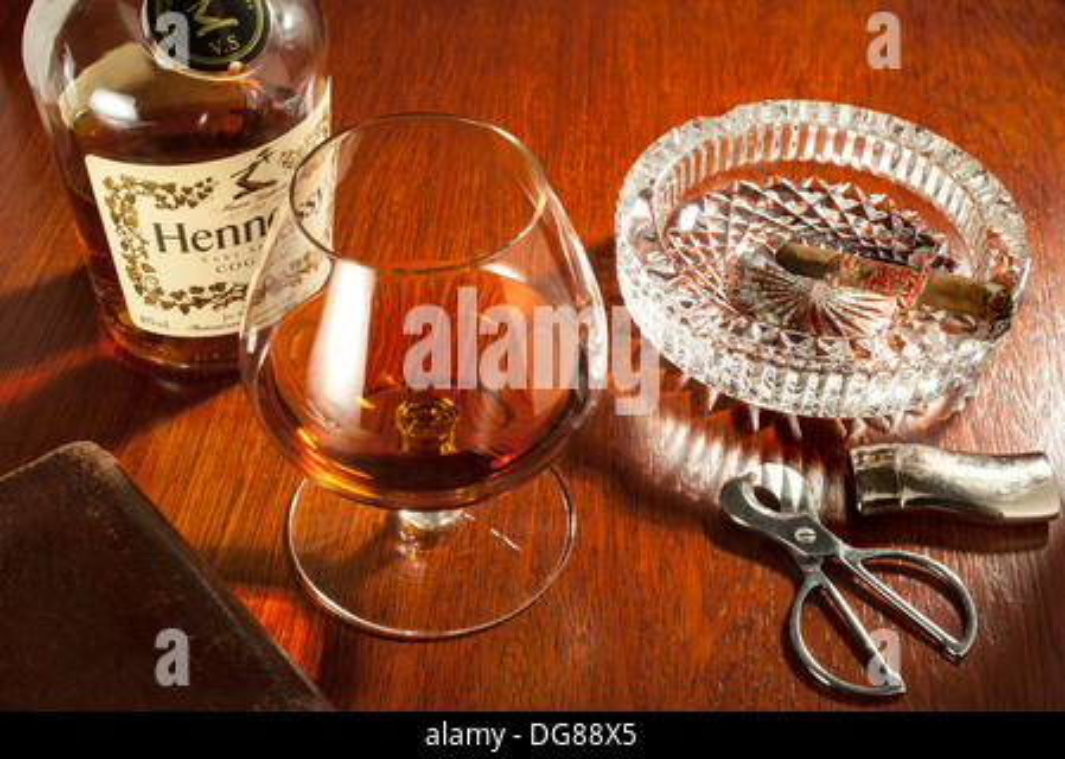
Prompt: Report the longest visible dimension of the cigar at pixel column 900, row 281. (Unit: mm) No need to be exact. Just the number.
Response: 77

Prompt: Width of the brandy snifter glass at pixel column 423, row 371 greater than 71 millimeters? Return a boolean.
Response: true

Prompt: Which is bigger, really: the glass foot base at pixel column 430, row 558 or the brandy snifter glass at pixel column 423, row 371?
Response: brandy snifter glass

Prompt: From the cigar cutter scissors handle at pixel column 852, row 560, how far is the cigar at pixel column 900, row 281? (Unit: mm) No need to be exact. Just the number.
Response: 110

